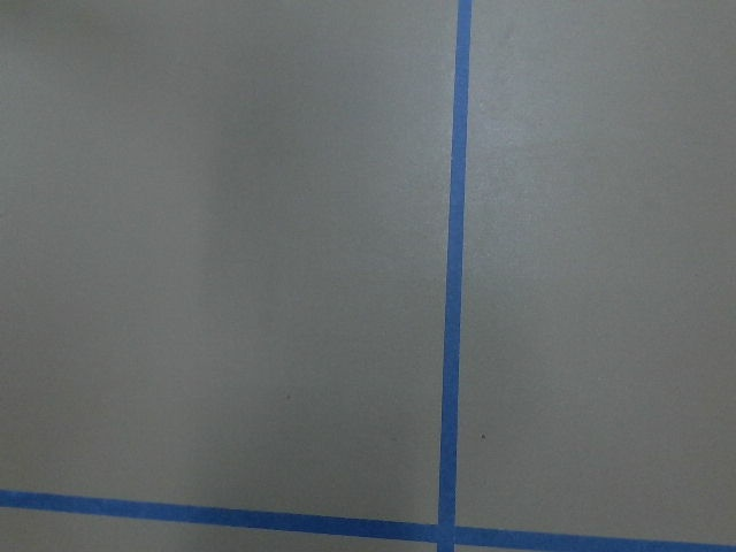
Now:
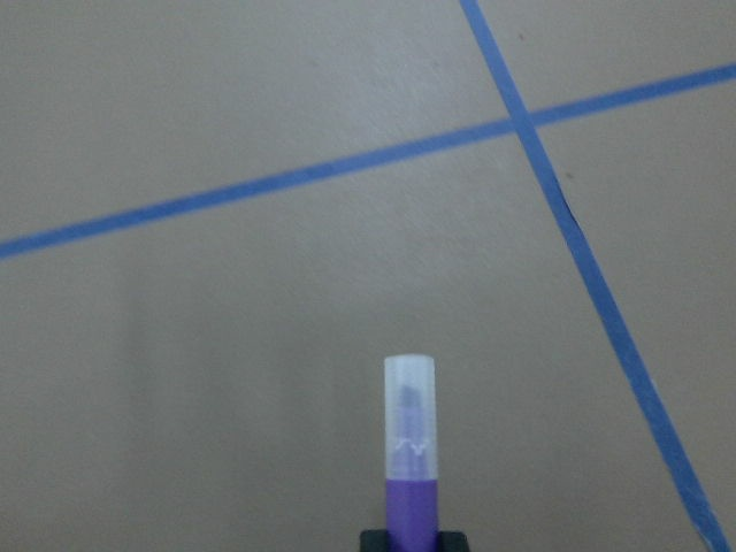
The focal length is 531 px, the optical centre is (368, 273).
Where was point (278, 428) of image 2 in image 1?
out of view
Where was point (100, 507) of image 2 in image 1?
out of view
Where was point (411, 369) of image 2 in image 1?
out of view
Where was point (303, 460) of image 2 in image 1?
out of view
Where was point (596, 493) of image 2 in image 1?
out of view
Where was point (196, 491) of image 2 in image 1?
out of view
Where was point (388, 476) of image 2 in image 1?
out of view
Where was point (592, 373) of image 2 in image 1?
out of view
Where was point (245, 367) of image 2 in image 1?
out of view
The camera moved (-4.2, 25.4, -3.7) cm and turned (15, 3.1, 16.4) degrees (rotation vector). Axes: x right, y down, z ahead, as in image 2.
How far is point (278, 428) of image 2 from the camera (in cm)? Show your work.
Same point in image 1: out of view, so can't triangulate
Depth ≈ 26.2 cm
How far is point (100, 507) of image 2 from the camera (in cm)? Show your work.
Same point in image 1: out of view, so can't triangulate
Depth ≈ 25.2 cm
